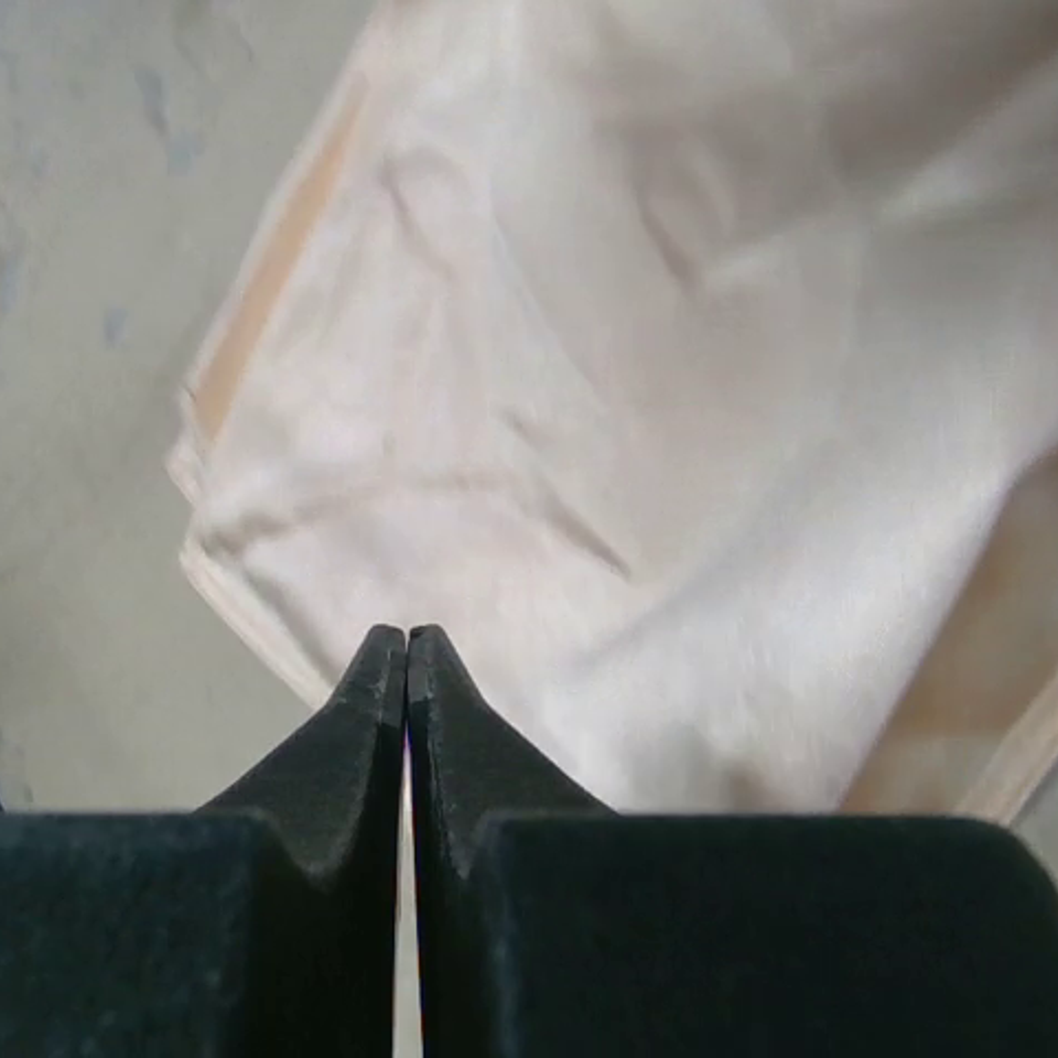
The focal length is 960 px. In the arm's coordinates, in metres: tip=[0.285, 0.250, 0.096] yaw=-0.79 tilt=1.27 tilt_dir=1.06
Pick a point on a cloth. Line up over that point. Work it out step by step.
Cloth: pixel (765, 369)
Where the gripper would land: (652, 687)
Gap right in the image: about 0.033 m
Gap up in the image: about 0.063 m
Image right, in the arm's axes = (cos(yaw), sin(yaw)) = (cos(-0.79), sin(-0.79)) = (0.704, -0.710)
Image up, in the arm's axes = (-sin(yaw), cos(yaw)) = (0.710, 0.704)
Move = gap right * image right + gap up * image up = 0.033 * (0.704, -0.710) + 0.063 * (0.710, 0.704) = (0.068, 0.021) m
Goal = tip + move = (0.285, 0.250) + (0.068, 0.021) = (0.353, 0.271) m
Length of the move = sqrt(0.068^2 + 0.021^2) = 0.071 m
Lined up before moving (within 0.02 m)? 0.071 >= 0.02, so no
